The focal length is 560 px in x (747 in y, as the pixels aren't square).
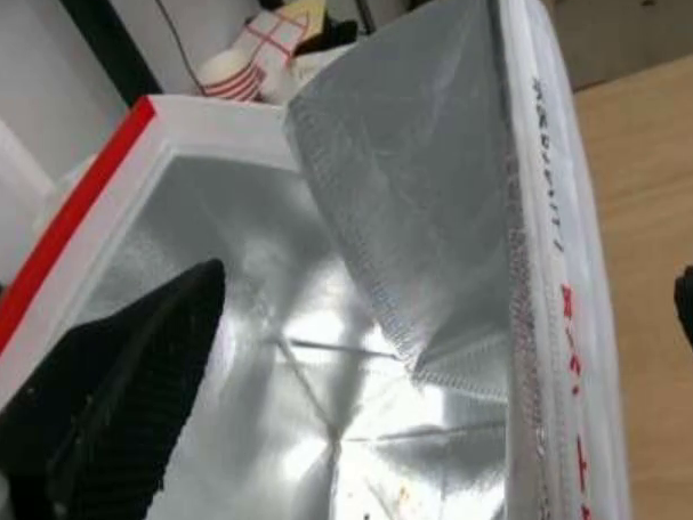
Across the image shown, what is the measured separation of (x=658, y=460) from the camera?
14.94 inches

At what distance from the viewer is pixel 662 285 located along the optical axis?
0.448 metres

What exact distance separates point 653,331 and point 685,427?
6.9 centimetres

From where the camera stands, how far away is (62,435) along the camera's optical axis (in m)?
0.076

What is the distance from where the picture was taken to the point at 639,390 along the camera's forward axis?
1.350ft

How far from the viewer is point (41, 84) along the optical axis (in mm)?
817

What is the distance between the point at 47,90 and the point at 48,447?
0.865m

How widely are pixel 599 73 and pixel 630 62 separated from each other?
0.101 meters

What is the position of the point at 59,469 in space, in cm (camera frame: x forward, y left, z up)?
(7.3, 3.6, -2.0)

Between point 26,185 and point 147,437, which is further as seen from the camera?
point 26,185

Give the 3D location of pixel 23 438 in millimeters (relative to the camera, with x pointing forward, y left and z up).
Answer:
(76, 42, -18)

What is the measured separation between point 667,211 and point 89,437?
1.726 feet

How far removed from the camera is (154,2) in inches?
39.26

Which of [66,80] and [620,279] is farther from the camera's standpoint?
[66,80]

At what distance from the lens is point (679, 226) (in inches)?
18.53

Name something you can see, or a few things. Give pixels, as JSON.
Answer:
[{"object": "food delivery bag", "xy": [354, 390]}]

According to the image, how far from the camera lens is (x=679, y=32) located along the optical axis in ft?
5.570
